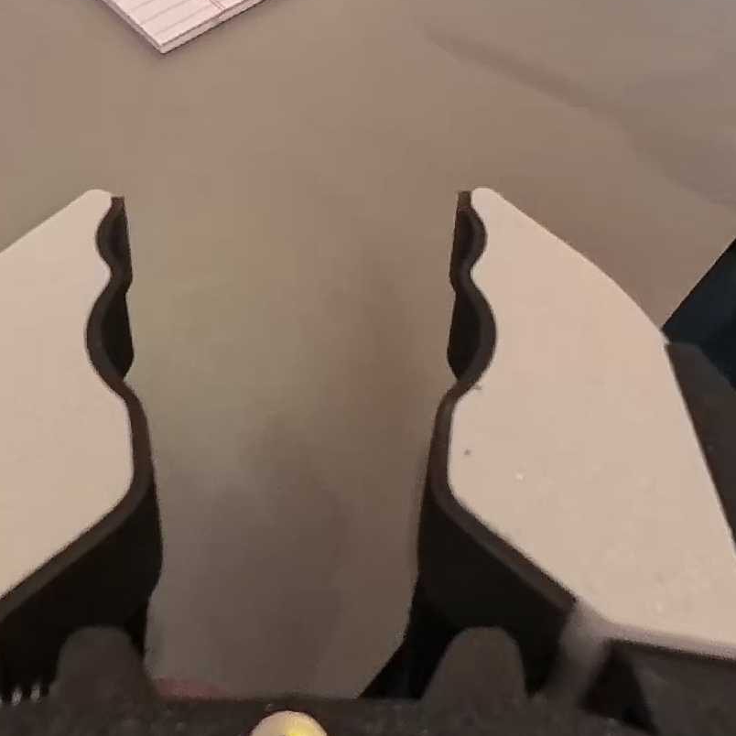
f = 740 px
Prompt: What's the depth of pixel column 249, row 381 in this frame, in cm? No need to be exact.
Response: Pixel column 249, row 381 is at a depth of 18 centimetres.

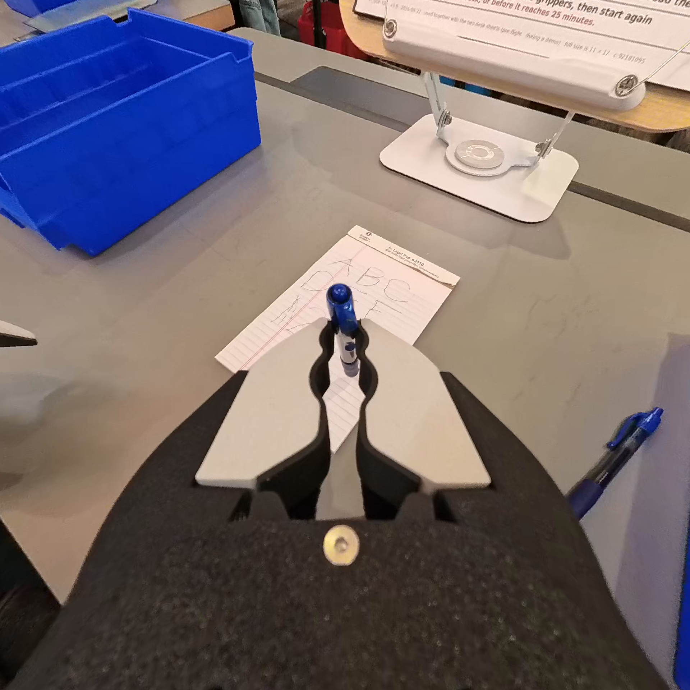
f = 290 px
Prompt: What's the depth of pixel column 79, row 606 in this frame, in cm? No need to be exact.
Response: Pixel column 79, row 606 is at a depth of 5 centimetres.

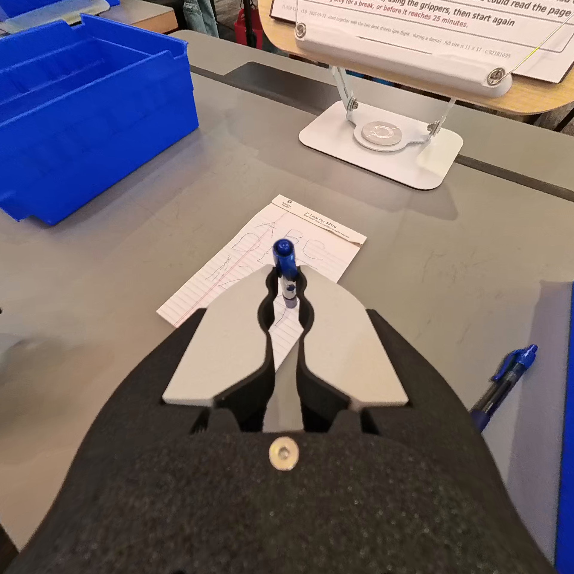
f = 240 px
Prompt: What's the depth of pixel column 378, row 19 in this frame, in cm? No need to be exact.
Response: Pixel column 378, row 19 is at a depth of 23 centimetres.

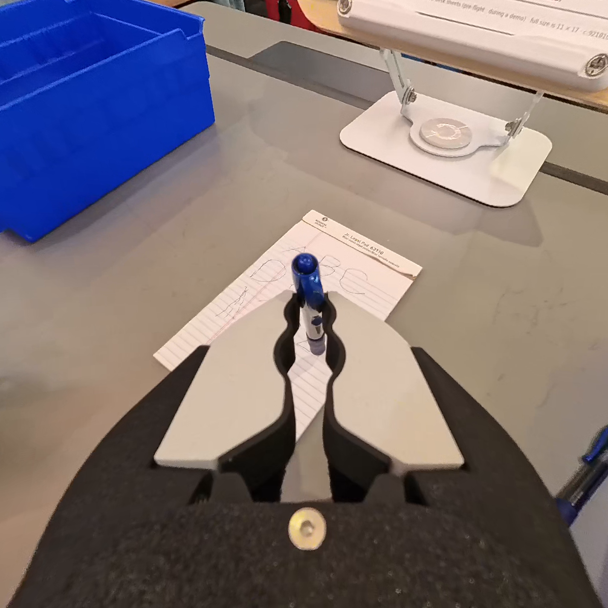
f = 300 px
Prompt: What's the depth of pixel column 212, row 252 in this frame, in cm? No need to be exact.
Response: Pixel column 212, row 252 is at a depth of 30 centimetres.

